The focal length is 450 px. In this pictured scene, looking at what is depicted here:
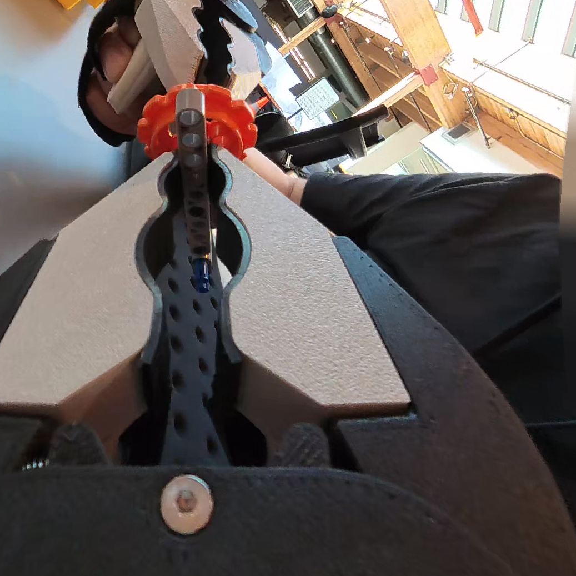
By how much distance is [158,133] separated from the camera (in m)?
0.129

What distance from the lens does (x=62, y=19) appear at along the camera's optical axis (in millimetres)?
385

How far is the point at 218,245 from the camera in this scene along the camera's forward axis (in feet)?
0.358

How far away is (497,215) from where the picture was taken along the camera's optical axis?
40.4cm

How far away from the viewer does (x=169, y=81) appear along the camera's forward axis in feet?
0.481

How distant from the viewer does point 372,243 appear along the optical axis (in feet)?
1.417

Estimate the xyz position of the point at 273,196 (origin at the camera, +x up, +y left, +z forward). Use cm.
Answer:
(2.3, 0.4, 10.8)

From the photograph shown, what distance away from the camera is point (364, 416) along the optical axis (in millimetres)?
72

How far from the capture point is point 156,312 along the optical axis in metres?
0.078

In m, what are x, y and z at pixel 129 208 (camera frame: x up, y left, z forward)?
(0.019, 0.037, 0.097)

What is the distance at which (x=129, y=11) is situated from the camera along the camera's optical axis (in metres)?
0.182
